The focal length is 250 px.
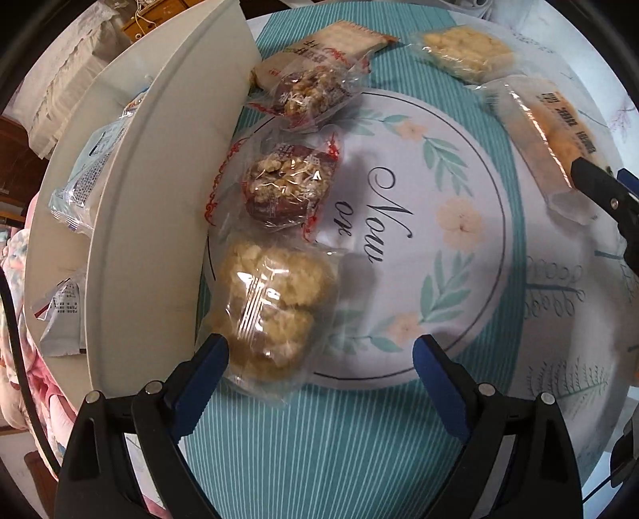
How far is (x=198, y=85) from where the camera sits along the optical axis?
0.334 feet

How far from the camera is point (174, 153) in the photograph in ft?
0.339

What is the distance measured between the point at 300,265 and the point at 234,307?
4.0 centimetres

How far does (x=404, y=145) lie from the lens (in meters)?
0.136

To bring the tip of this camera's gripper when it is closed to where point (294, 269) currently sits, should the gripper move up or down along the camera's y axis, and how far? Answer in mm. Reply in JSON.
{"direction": "up", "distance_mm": 35}

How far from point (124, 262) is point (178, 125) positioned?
7.7 cm

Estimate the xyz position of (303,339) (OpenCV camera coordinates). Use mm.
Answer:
(-7, 32, 112)

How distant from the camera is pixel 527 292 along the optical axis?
111mm

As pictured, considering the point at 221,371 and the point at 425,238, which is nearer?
the point at 221,371

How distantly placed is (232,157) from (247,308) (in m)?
0.095

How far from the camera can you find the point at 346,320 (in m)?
0.133

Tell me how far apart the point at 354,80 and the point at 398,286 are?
0.479ft

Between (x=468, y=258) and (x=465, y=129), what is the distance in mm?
93

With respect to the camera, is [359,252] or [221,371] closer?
[221,371]

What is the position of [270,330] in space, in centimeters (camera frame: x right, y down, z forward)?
(-2.3, 2.8, 11.2)

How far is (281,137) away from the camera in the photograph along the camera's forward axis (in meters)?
0.154

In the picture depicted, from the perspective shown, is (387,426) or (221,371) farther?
(387,426)

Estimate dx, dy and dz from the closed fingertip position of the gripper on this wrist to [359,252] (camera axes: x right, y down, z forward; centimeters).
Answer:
(2.3, -4.5, 0.5)

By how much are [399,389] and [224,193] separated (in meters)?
0.152

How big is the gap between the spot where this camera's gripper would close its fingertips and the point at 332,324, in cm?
1.0

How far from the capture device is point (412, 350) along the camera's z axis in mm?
124

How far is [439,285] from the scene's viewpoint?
0.409 ft

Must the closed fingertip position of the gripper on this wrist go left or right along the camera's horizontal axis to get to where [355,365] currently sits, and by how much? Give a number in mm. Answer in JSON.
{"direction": "right", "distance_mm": 21}

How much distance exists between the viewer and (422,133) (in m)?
0.134

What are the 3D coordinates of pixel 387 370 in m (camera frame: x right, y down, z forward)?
(0.038, 0.056, 0.126)
